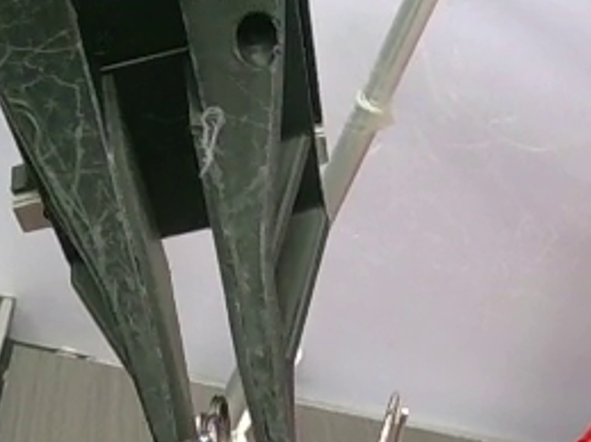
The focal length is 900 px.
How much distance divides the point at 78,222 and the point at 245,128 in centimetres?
3.5

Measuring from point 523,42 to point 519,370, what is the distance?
0.353 metres

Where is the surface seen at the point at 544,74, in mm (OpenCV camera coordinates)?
(209, -121, 808)

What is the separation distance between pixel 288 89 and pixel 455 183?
0.669m

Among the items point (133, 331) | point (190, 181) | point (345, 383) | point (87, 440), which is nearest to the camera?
point (133, 331)

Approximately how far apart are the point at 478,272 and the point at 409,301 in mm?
72

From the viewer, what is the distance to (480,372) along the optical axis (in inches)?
37.88

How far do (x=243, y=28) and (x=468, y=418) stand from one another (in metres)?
0.883

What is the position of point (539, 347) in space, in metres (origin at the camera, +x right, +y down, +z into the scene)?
(0.254, 0.133, 0.950)

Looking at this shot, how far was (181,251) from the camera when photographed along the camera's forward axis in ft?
2.795

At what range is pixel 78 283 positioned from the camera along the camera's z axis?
0.574ft

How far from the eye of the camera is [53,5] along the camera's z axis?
164 millimetres

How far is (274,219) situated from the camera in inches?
6.71

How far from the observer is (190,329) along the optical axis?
0.886 meters

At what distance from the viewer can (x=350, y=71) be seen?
783 millimetres

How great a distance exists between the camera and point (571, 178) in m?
0.860

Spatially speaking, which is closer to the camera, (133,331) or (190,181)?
(133,331)

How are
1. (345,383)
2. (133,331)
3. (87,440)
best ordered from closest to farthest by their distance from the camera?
(133,331) < (87,440) < (345,383)

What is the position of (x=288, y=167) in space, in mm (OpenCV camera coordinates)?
(-2, -11, 195)

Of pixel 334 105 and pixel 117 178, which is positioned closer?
pixel 117 178

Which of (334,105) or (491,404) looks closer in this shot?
(334,105)

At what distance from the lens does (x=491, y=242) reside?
34.88 inches
